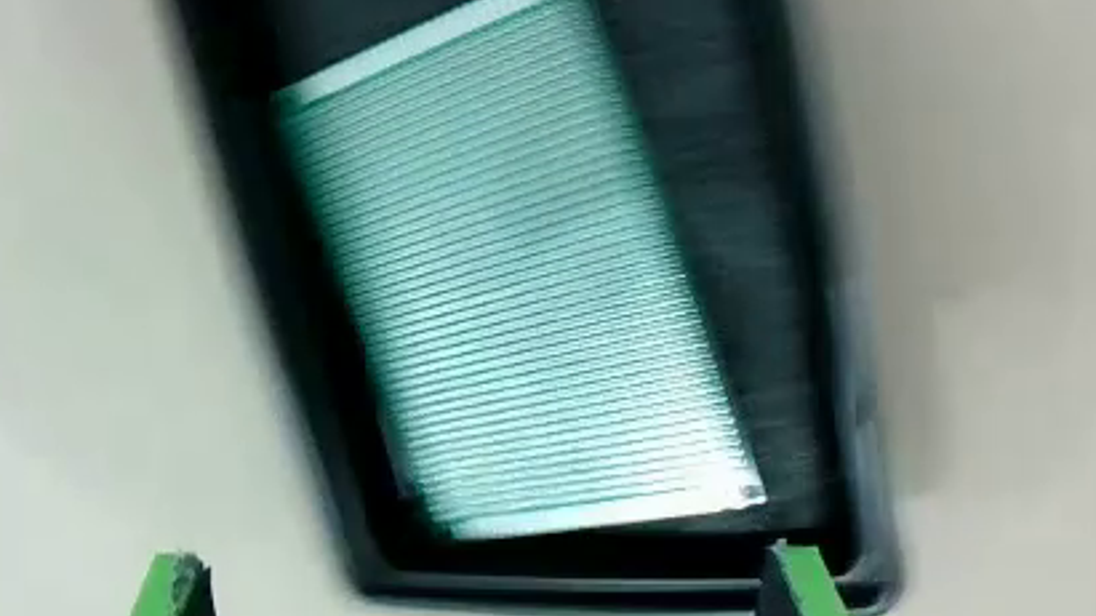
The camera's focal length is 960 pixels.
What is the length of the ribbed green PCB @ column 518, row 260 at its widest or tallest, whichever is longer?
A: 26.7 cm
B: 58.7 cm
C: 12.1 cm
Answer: C: 12.1 cm
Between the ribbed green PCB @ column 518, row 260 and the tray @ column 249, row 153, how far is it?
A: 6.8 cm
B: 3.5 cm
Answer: A: 6.8 cm
